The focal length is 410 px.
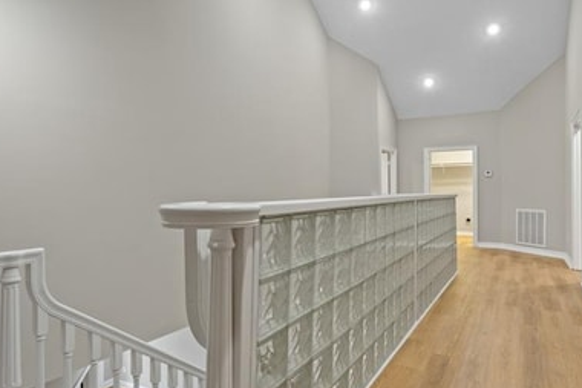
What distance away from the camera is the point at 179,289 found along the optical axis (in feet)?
12.6

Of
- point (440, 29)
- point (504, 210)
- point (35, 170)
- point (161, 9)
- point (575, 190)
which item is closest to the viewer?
point (35, 170)

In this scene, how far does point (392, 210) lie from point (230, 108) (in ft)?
8.49

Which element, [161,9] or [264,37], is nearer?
[161,9]

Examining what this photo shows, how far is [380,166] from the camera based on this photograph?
22.5 feet

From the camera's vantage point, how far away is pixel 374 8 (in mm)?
5858

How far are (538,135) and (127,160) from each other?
20.4ft

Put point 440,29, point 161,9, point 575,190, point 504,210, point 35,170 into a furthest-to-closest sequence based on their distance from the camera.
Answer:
point 504,210 > point 440,29 > point 575,190 > point 161,9 > point 35,170

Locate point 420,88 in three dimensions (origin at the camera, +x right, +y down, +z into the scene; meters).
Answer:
(2.36, -1.89, 7.16)

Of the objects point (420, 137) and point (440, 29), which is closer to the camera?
point (440, 29)

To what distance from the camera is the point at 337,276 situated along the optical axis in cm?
169

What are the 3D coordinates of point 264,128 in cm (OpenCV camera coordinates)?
(-28, -78, 499)

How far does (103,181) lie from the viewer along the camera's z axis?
331cm

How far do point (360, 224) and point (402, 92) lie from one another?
6.10 meters

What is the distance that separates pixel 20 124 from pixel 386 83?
571cm

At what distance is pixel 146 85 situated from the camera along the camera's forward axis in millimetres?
3594

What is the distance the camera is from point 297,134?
18.8ft

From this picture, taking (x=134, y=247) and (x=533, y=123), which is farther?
(x=533, y=123)

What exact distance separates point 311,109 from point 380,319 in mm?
4401

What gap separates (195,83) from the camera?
4.03 meters

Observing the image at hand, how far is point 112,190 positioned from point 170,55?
51.2 inches

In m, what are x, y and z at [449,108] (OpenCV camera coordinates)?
(3.03, -1.62, 7.45)

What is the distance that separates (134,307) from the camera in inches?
138
